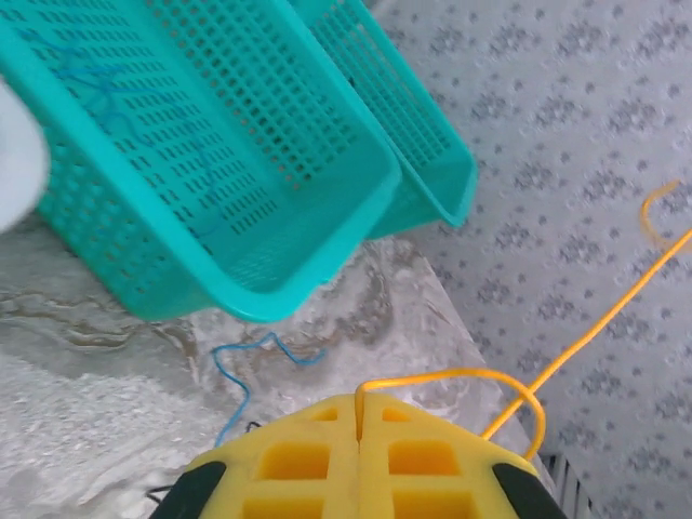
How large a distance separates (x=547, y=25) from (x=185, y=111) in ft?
1.530

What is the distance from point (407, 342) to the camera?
446mm

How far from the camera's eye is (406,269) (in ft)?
1.714

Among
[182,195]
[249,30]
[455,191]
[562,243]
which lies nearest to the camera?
[182,195]

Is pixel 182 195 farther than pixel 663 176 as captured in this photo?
No

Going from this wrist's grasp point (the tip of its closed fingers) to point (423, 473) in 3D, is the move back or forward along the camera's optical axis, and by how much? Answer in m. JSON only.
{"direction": "back", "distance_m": 0.021}

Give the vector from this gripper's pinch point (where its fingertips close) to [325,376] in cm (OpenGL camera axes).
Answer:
(-2.1, -5.7, -24.3)

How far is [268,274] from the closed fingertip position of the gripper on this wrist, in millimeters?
150

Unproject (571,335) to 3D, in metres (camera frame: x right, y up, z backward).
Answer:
(0.305, -0.105, -0.584)

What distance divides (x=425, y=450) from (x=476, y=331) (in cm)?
61.2

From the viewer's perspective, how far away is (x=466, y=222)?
0.633 metres

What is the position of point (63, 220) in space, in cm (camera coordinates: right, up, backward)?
(-14.7, 2.0, -21.4)

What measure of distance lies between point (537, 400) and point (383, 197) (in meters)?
0.465

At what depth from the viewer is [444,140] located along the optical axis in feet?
1.982

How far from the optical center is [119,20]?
351 mm

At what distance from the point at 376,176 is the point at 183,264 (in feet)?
0.754

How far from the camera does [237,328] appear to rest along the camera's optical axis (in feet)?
0.967

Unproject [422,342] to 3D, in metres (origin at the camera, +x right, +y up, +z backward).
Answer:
(0.078, -0.091, -0.469)

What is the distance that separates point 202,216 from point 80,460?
175 mm

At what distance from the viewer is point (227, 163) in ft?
1.204

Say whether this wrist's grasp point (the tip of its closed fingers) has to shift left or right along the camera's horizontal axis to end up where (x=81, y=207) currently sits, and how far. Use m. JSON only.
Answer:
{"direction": "left", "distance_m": 0.128}

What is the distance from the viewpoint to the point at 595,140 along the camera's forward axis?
533mm

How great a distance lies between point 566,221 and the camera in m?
0.565

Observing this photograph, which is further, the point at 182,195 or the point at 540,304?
the point at 540,304

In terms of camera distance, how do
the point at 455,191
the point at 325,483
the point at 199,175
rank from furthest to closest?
the point at 455,191, the point at 199,175, the point at 325,483

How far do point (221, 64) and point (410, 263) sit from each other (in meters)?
0.310

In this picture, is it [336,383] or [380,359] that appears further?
[380,359]
